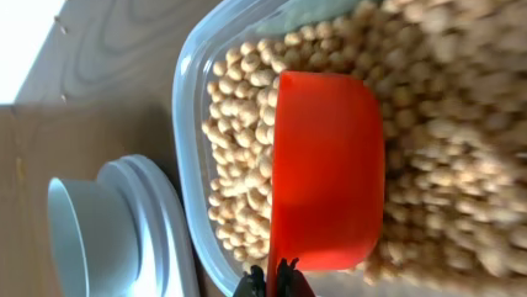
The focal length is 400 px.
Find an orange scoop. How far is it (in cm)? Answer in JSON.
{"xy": [329, 146], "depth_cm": 10.5}
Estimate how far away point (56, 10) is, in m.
0.564
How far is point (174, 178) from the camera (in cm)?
35.1
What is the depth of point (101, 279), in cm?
30.3
